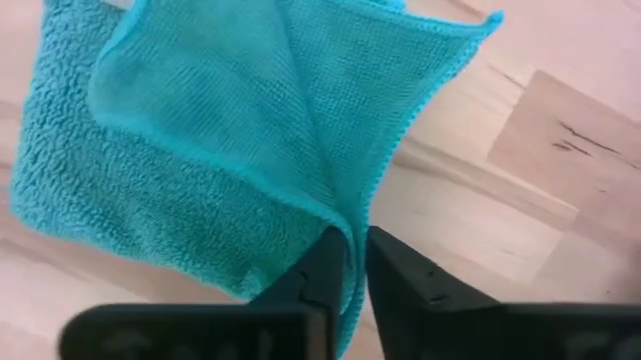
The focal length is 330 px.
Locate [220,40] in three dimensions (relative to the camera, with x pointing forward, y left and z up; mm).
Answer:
(125, 39, 55)

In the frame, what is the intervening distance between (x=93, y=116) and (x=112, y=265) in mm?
75

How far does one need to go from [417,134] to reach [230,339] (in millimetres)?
125

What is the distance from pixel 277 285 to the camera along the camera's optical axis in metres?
0.065

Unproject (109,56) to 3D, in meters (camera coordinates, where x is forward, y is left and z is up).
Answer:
(0.121, 0.080, 0.047)

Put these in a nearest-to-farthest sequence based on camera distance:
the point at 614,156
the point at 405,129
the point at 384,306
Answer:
the point at 384,306
the point at 405,129
the point at 614,156

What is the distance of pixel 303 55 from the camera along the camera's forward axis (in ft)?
0.416

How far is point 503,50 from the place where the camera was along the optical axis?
136 millimetres

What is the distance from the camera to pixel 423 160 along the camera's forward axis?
0.145 meters

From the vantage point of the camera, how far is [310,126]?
128 millimetres

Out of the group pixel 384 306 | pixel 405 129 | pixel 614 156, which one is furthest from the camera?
pixel 614 156

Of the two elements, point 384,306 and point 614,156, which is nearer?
point 384,306

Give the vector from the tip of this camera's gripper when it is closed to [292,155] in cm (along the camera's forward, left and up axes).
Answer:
(2.0, 2.2, 2.9)

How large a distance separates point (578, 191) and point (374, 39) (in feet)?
0.379

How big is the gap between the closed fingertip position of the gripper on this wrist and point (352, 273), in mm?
14

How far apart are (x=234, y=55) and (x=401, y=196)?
3.62 inches

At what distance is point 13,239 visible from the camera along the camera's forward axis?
155mm

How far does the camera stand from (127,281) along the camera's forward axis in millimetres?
158

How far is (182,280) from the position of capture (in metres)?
0.158

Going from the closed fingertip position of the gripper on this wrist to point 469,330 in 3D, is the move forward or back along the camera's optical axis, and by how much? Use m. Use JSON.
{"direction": "back", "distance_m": 0.065}

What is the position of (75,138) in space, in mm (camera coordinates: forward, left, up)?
(124, 95, 17)

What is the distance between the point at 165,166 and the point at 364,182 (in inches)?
3.09

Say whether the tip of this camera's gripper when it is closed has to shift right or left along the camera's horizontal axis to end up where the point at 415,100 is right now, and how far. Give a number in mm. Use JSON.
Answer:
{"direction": "right", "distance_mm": 23}

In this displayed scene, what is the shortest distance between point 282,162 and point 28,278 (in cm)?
14.4

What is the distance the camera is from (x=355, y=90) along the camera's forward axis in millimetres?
125

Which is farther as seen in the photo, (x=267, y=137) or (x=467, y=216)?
(x=467, y=216)

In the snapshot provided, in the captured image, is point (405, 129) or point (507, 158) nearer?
point (405, 129)
